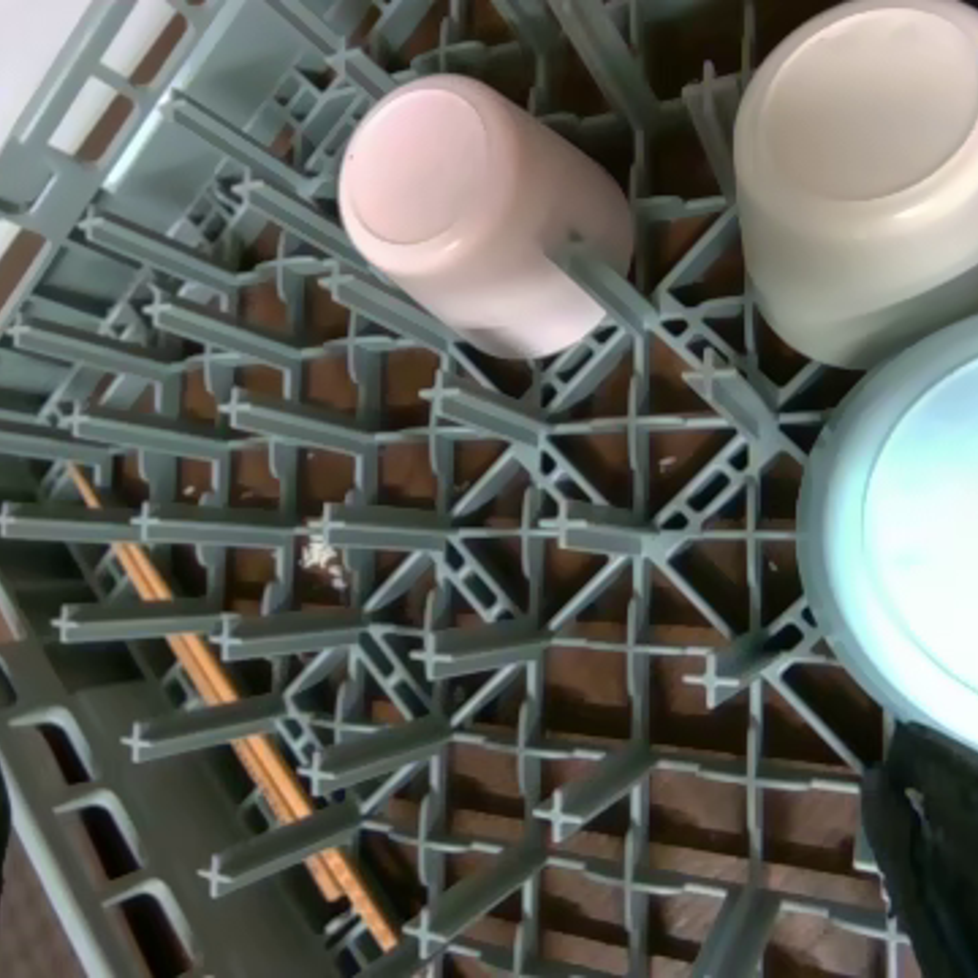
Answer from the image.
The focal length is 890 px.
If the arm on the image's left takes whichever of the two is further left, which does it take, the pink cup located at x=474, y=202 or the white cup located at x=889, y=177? The pink cup
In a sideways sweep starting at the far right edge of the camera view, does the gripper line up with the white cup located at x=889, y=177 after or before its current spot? Before
